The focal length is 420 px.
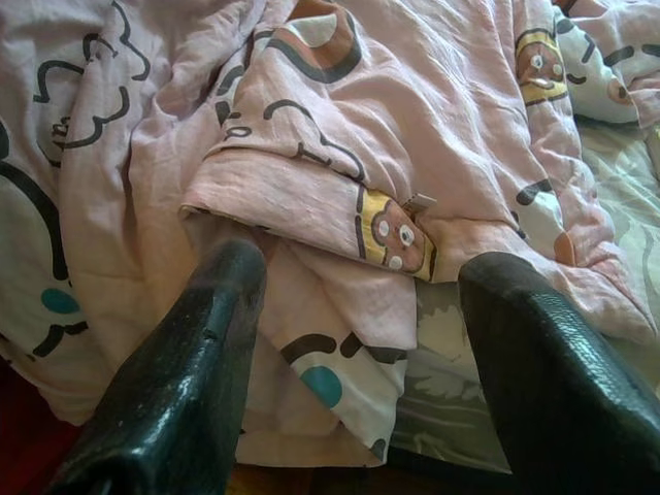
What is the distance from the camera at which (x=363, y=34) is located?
1.000 ft

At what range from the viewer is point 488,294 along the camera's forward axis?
0.087m

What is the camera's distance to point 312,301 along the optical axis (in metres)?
0.244

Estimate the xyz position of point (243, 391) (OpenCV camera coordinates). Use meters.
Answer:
(-0.017, 0.028, 0.082)

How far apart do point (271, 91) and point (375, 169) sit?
7.7 centimetres

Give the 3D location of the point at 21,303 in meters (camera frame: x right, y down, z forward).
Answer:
(-0.233, 0.042, 0.311)

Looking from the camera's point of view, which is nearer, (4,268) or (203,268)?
(203,268)

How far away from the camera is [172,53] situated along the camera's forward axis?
316 millimetres

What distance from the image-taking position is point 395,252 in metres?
0.257

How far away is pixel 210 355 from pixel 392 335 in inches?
8.05

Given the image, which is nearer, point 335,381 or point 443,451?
point 335,381

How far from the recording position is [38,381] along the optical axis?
362 millimetres

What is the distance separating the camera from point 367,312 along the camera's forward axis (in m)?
0.249

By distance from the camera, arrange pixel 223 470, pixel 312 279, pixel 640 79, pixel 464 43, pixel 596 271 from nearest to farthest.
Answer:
1. pixel 223 470
2. pixel 312 279
3. pixel 596 271
4. pixel 464 43
5. pixel 640 79

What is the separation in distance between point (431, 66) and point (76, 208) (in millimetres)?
271

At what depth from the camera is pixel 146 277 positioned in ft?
0.863

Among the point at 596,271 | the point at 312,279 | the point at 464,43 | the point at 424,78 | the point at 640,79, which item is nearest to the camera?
the point at 312,279

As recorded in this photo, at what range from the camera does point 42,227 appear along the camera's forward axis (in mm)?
283

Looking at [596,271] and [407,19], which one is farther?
[407,19]

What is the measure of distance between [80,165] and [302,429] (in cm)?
23.4

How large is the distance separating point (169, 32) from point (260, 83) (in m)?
0.130

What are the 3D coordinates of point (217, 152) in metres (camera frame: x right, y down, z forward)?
(-0.062, -0.051, 0.225)

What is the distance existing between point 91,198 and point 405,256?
0.677 feet
